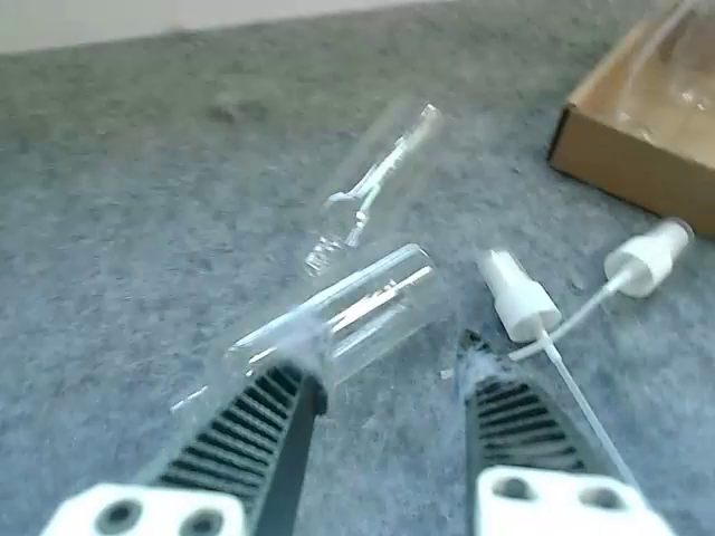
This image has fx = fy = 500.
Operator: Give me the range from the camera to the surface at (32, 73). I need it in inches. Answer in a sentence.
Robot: That's 15.0 inches.
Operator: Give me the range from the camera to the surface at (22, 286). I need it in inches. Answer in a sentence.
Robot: That's 10.1 inches.
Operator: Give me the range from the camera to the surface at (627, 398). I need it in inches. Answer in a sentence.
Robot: That's 8.0 inches.
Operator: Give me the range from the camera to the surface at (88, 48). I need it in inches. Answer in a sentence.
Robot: That's 15.7 inches.
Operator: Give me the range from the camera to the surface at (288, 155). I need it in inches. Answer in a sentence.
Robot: That's 12.1 inches.
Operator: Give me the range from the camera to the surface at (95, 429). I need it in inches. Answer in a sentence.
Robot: That's 8.2 inches.
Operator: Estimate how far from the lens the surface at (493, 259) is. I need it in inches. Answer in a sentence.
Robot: It's about 9.2 inches away.
